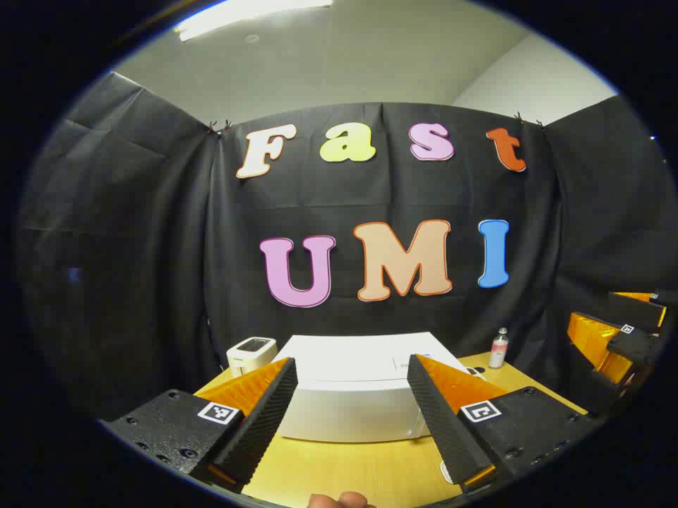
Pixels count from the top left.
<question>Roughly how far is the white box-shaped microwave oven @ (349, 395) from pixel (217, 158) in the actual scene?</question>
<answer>116.0 cm</answer>
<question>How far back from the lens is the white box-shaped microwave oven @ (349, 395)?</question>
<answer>31.3 cm</answer>
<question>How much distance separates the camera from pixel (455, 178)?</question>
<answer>75.9 cm</answer>
